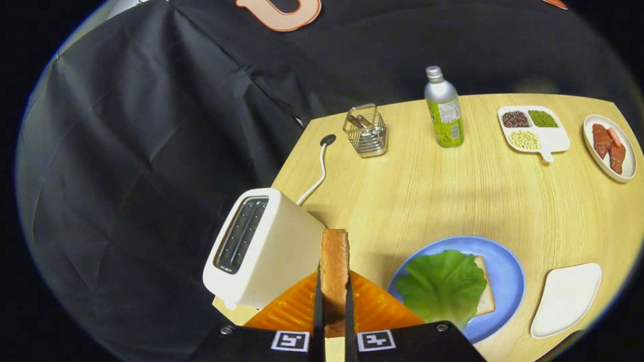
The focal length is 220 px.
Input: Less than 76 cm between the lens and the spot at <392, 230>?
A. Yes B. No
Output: A.
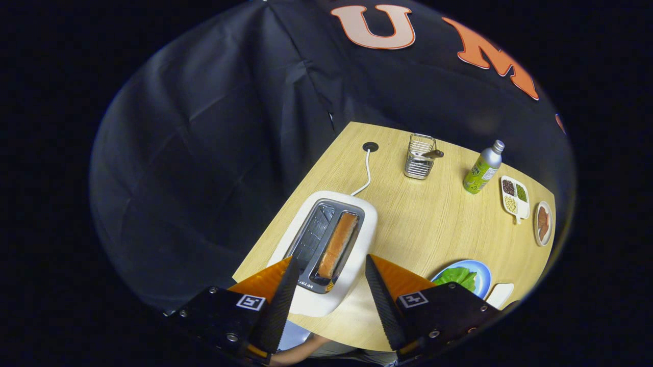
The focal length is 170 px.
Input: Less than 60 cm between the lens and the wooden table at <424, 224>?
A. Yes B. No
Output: A.
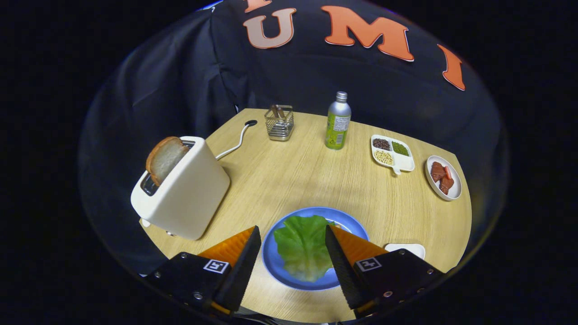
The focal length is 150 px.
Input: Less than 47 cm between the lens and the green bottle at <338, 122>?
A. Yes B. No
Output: A.
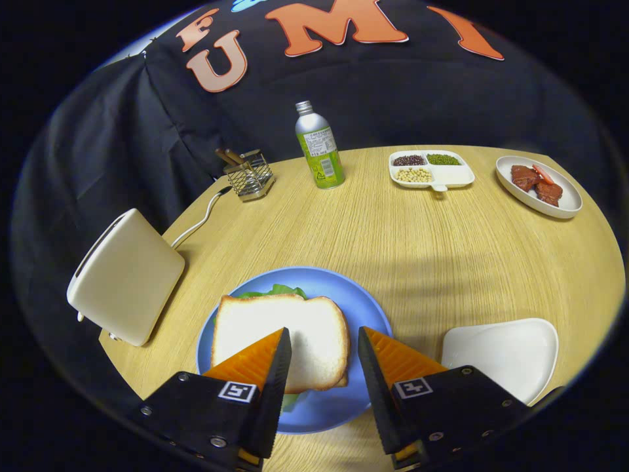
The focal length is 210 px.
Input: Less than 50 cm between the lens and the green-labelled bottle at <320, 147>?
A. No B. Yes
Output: B.
